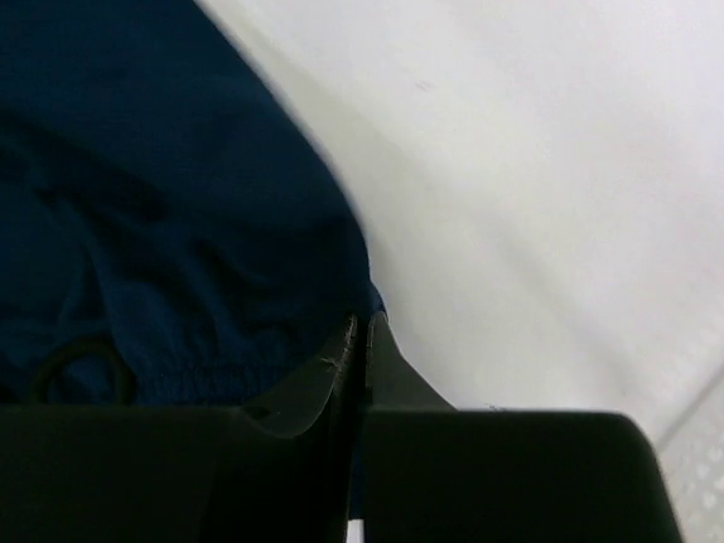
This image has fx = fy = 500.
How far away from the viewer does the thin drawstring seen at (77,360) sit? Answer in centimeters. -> I'd say 18.5 cm.
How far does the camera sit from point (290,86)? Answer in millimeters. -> Roughly 193 mm.
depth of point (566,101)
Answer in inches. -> 8.5 in, roughly.
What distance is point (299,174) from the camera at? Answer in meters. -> I'd say 0.184 m.
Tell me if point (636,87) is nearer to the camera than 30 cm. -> yes
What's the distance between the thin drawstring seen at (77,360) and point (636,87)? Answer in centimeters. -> Roughly 26.4 cm.
